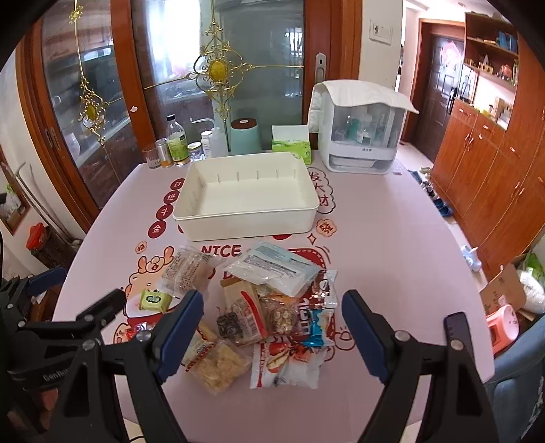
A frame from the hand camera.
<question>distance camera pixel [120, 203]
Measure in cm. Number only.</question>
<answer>60</answer>
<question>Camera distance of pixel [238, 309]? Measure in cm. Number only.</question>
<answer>33</answer>
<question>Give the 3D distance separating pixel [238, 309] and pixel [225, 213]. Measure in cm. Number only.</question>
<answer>18</answer>
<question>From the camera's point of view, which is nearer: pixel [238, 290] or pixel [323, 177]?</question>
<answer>pixel [238, 290]</answer>
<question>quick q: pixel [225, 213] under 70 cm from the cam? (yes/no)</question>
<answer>yes</answer>
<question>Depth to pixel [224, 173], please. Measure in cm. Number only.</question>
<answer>60</answer>
